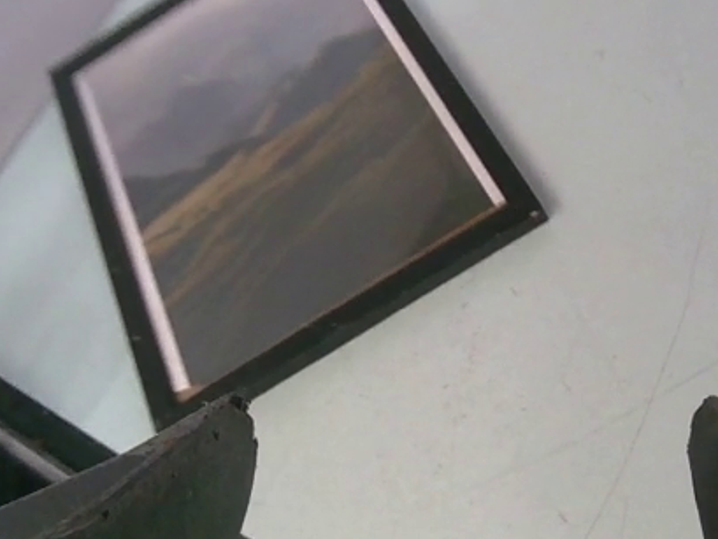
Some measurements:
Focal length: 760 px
Depth estimate for the surface at x=192, y=236, please. No need to be exact.
Answer: 683mm
Is it the case that the surface at x=694, y=308 is closer to the camera than the surface at x=380, y=244? Return a boolean.
Answer: true
Can you tell how much farther the camera is from the surface at x=443, y=269 than from the surface at x=627, y=518? No need to be exact.
Answer: 124mm
